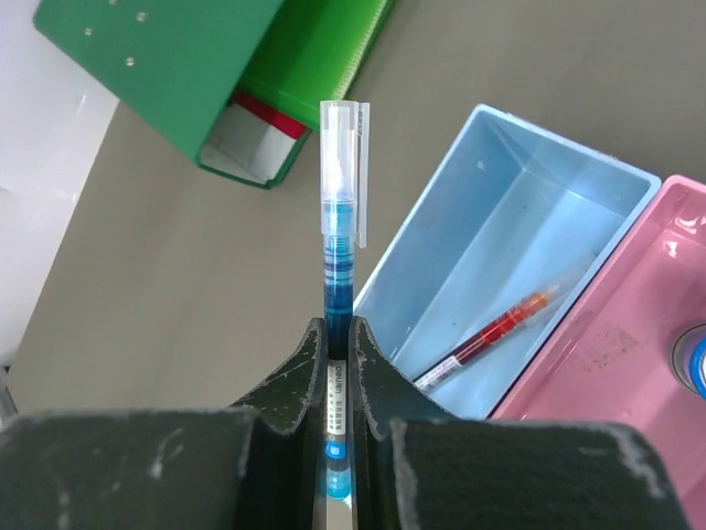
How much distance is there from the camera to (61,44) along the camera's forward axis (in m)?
0.380

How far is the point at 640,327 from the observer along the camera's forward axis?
0.631ft

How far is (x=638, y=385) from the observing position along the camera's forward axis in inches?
7.50

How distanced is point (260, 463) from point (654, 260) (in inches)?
8.34

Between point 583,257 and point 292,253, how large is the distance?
0.185 metres

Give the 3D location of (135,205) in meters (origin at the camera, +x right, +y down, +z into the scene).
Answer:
(-0.215, -0.062, 0.424)

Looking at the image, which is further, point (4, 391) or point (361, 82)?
point (4, 391)

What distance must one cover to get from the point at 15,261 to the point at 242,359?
42.8 cm

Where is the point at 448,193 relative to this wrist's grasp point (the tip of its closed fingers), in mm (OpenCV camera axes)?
(46, -53, 43)

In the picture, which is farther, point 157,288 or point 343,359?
point 157,288

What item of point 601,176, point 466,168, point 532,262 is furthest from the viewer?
point 532,262

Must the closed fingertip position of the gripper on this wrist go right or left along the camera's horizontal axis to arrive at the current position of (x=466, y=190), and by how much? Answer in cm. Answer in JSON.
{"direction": "right", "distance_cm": 5.6}

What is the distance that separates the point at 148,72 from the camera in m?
0.299

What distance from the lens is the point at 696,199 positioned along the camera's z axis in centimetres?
14.0

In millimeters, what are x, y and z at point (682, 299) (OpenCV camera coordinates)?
(142, 13, 185)

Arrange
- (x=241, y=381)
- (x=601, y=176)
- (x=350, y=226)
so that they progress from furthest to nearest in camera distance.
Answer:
(x=241, y=381) > (x=601, y=176) > (x=350, y=226)

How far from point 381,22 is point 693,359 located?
256 mm

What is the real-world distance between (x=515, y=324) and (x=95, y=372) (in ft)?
1.350

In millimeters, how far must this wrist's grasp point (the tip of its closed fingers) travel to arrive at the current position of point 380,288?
53

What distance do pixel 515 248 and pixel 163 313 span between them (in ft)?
0.990

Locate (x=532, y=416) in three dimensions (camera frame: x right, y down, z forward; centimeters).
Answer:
(8.9, 7.3, 21.3)

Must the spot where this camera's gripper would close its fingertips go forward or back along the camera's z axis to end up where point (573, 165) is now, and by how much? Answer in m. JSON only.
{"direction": "forward", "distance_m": 0.021}

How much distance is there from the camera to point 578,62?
219 mm

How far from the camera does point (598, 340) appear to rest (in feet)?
0.658

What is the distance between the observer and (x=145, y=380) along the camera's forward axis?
1.266 feet

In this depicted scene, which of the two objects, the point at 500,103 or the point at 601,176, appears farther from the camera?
the point at 500,103

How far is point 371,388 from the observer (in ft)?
0.286
